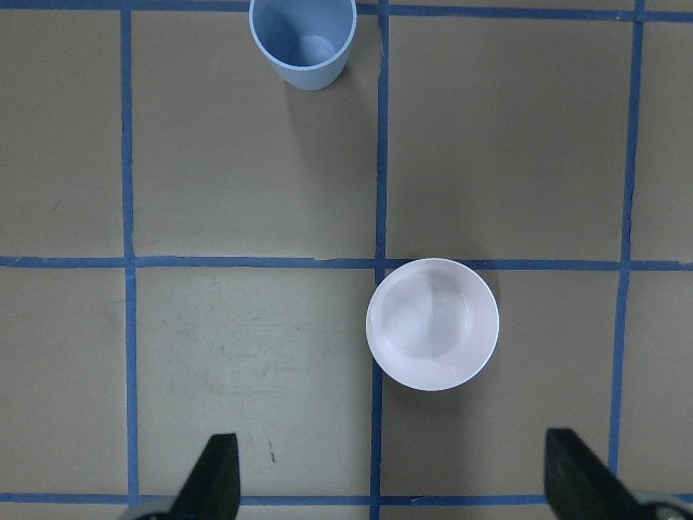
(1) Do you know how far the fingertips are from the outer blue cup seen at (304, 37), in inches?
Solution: 16.0
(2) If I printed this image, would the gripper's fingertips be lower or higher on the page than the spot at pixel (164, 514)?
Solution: higher
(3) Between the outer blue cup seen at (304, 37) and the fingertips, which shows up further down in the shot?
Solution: the fingertips
